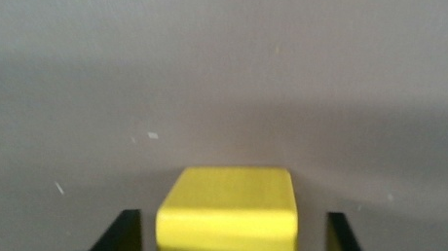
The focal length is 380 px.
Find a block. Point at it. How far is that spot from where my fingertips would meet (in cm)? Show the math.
Where the fingertips would meet: at (236, 227), depth ≈ 16.4 cm
Block: at (227, 244), depth ≈ 12.9 cm
Ahead = object depth - fingertip depth = 12.9 - 16.4 = -3.5 cm
Right of the fingertips ≈ -0.1 cm
Down from the fingertips ≈ -0.7 cm
Distance = √(ahead² + right² + down²) = √((-3.5)² + (-0.1)² + (-0.7)²) = 3.6 cm
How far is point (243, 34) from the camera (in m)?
0.172
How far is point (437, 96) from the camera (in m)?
0.173
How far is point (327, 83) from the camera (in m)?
0.174
